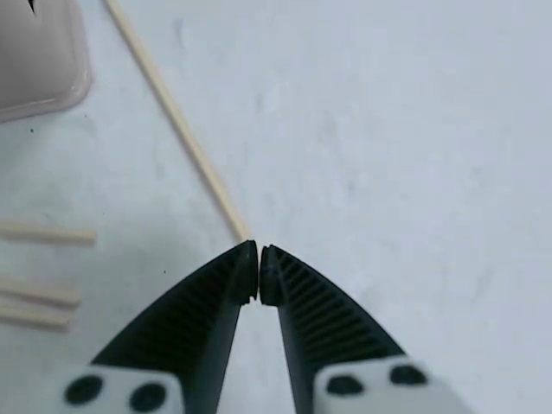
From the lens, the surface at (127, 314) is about 18.9 centimeters away.
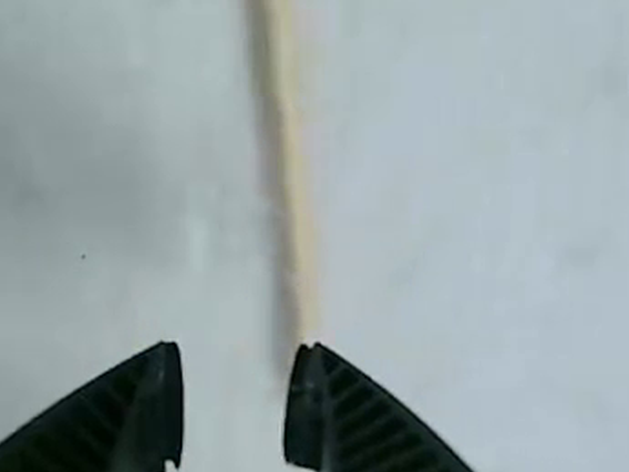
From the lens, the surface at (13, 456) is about 10.1 centimeters away.
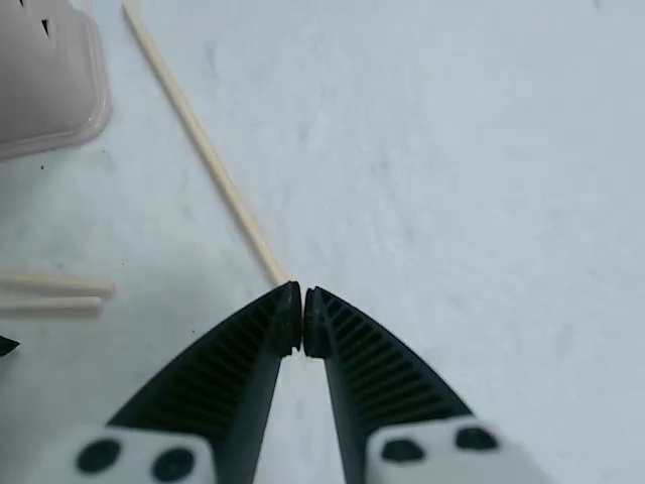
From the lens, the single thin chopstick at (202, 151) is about 21.3 centimeters away.
